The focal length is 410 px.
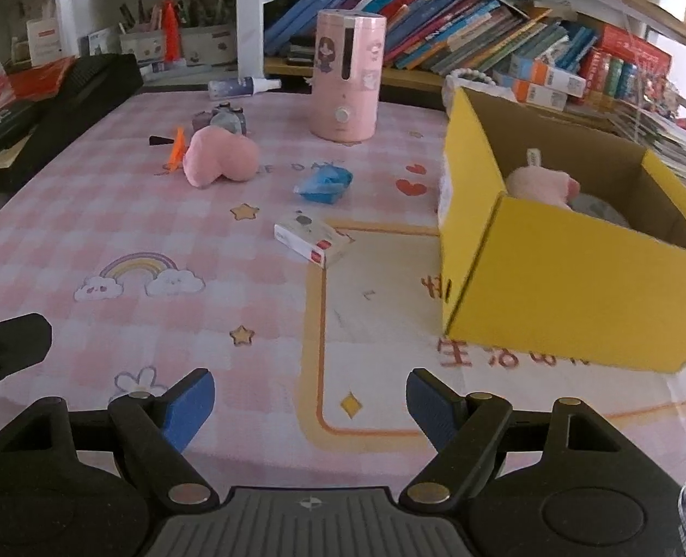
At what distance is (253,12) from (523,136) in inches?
18.06

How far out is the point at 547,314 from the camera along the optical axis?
24.6 centimetres

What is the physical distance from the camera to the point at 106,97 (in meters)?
0.536

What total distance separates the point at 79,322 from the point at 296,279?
167 mm

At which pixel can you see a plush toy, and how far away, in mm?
[541, 184], 319 mm

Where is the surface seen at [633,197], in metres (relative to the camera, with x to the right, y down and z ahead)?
(0.333, -0.091, 0.370)

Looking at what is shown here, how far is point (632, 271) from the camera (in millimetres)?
209

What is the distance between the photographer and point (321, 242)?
31.7 cm

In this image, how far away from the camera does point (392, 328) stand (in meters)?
0.281

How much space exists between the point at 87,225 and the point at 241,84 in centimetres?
37.1

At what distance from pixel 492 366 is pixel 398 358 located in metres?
0.068

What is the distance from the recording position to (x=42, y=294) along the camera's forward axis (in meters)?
0.260

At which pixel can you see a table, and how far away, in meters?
(50,222), 0.327 meters

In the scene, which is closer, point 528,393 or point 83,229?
point 528,393

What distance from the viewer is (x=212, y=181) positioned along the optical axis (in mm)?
387

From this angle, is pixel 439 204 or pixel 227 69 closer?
pixel 439 204

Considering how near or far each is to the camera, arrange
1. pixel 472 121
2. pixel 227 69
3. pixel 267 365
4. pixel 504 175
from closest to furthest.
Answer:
pixel 267 365 < pixel 472 121 < pixel 504 175 < pixel 227 69

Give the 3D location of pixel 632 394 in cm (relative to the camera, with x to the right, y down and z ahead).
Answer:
(23.1, 9.0, 25.2)

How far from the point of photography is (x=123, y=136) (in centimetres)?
47.2
